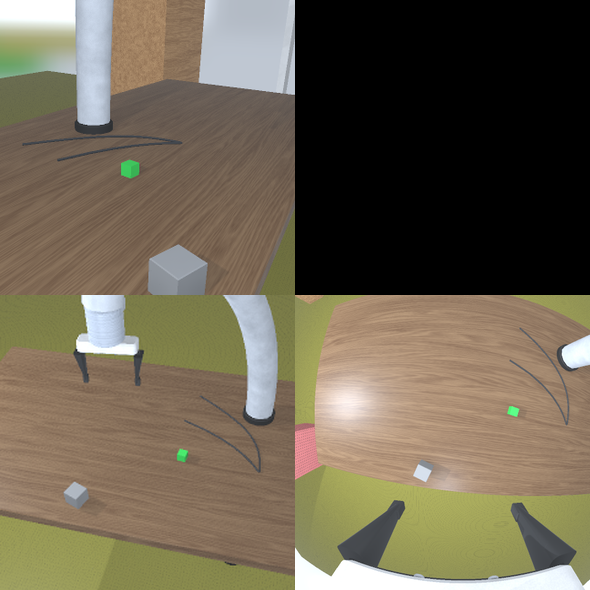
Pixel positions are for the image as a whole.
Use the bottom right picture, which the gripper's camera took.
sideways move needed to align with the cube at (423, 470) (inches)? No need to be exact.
4 inches left
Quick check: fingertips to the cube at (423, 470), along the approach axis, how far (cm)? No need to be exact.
approx. 27 centimeters
